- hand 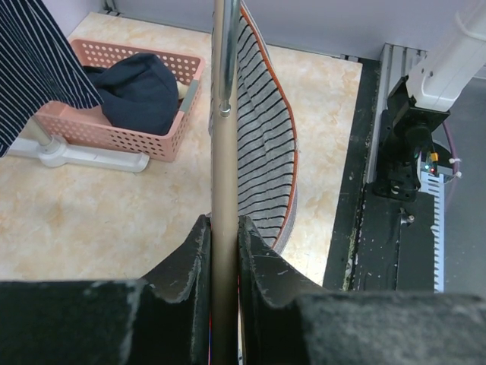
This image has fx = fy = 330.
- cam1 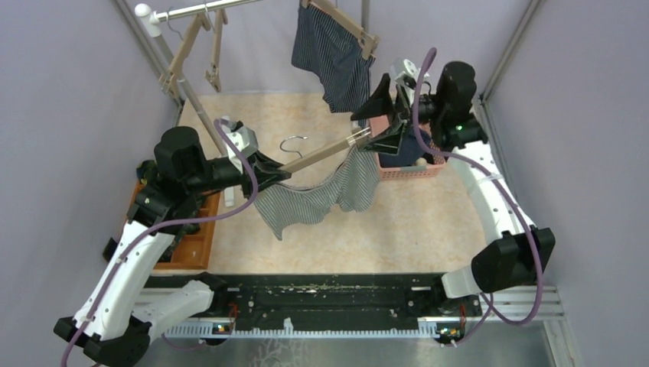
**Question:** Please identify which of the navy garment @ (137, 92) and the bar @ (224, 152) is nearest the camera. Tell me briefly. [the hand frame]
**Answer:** I'd say the bar.

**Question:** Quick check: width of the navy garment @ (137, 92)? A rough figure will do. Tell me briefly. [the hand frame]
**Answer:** Around 14 centimeters, I'd say.

